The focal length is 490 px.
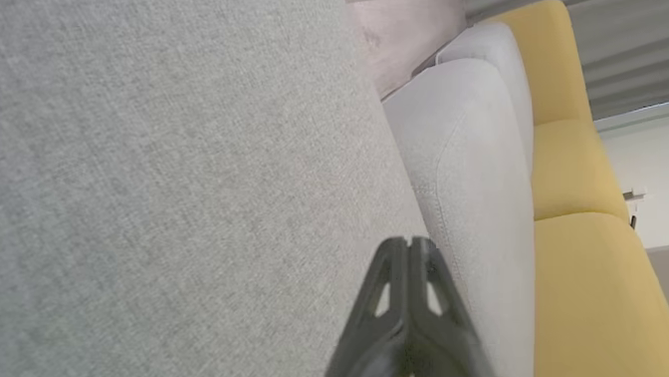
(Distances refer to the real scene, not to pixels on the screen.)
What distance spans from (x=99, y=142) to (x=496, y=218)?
28.23 inches

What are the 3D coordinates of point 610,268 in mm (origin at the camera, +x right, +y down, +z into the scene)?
(749, 217, 1223)

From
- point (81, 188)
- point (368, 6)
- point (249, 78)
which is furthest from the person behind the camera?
point (368, 6)

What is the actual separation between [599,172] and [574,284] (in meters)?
0.791

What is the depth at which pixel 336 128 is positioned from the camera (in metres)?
0.286

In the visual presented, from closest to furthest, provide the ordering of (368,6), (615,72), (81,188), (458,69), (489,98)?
1. (81,188)
2. (489,98)
3. (458,69)
4. (368,6)
5. (615,72)

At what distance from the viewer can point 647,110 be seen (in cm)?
315.4

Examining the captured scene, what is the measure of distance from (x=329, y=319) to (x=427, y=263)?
14.0 centimetres

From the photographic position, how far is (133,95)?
165 millimetres

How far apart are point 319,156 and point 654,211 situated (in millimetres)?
2188

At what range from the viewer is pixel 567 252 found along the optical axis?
4.485ft

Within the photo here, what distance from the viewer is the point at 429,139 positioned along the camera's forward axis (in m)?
0.721

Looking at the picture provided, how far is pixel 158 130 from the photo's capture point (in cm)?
16.9

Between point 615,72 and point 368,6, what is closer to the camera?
point 368,6

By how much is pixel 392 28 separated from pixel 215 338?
168.9cm

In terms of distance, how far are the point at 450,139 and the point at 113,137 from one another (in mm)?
638

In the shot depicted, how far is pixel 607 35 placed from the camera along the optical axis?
3.111m

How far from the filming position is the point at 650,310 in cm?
104.5

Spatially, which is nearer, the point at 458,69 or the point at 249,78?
the point at 249,78

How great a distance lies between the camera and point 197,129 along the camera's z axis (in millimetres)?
184

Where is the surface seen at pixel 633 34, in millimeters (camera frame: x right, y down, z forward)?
(1999, -1044, 3049)

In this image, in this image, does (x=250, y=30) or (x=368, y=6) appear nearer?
(x=250, y=30)

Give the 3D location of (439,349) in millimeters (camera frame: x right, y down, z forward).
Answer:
(16, 24, 71)
